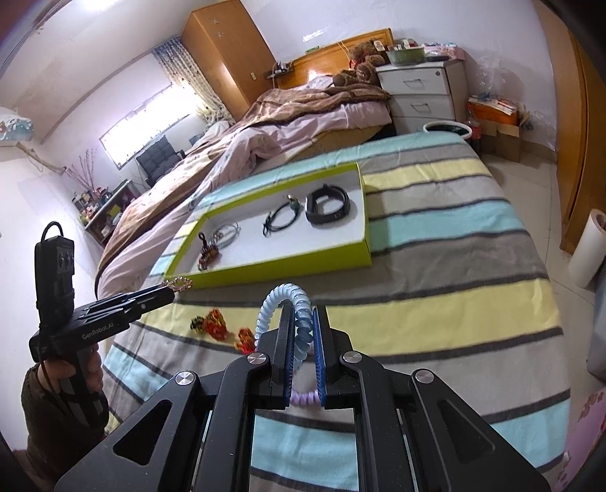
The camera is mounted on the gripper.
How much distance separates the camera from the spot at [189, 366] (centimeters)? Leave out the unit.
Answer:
21.0
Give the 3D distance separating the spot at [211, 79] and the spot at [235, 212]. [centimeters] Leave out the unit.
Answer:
284.4
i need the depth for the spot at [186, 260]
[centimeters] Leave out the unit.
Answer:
33.9
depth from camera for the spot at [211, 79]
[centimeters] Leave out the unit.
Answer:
208.4
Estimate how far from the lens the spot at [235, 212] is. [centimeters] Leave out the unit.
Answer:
37.4
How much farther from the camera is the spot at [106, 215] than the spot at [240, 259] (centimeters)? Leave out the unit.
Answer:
164.1
